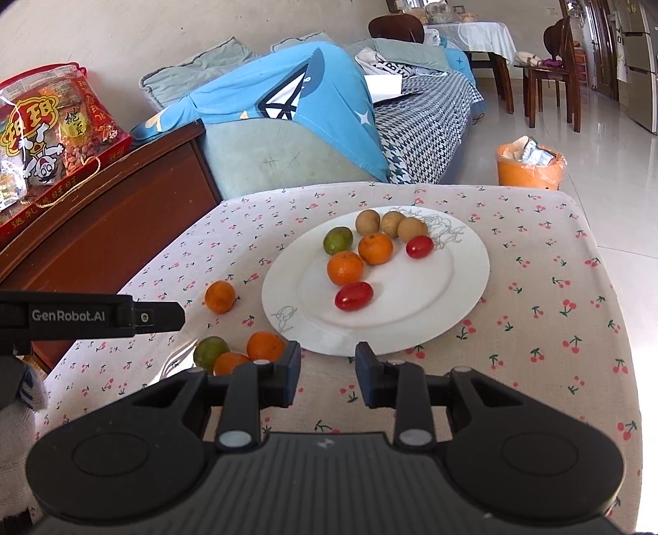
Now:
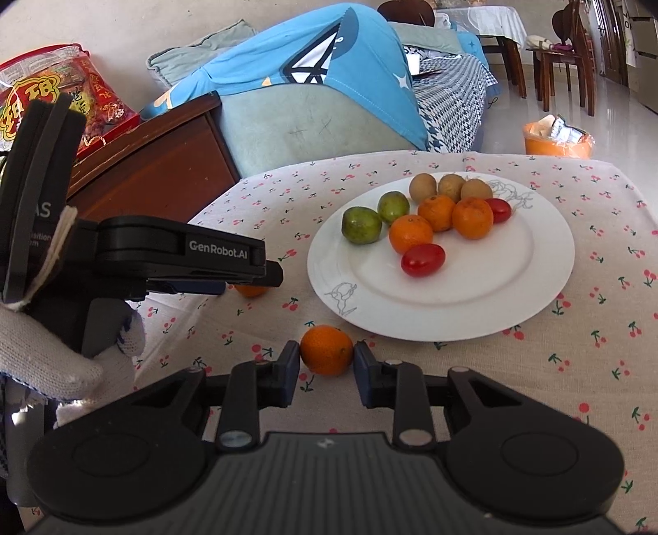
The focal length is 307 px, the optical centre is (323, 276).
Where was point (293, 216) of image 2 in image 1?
[261, 242]
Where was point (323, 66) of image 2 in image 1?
[293, 103]
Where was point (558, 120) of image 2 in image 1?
[531, 142]
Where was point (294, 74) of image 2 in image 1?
[268, 110]
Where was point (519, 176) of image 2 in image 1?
[463, 208]
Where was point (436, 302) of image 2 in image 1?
[356, 324]
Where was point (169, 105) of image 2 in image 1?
[159, 128]
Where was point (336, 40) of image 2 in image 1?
[304, 80]
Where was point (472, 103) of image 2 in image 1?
[452, 123]
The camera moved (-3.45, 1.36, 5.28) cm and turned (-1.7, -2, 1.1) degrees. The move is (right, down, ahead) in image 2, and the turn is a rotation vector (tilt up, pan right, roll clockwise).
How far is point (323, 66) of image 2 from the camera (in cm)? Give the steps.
In image 1: (293, 103)
Lens distortion: too large to triangulate
Depth ≈ 32.4 cm
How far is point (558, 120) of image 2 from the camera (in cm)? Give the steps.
In image 1: (531, 142)
Lens distortion: too large to triangulate
Depth ≈ 49.5 cm
